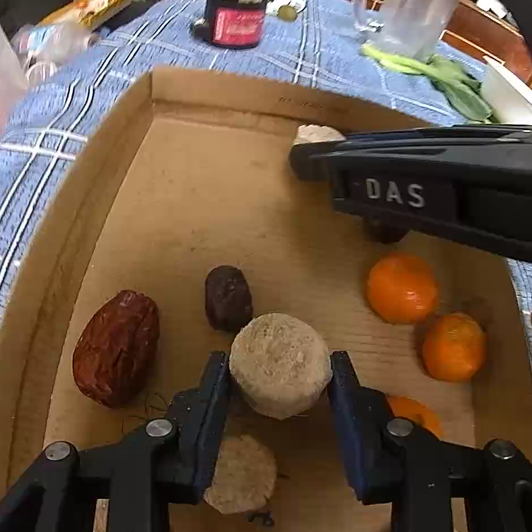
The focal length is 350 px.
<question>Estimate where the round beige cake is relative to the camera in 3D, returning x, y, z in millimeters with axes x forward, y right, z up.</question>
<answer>[101, 0, -32]</answer>
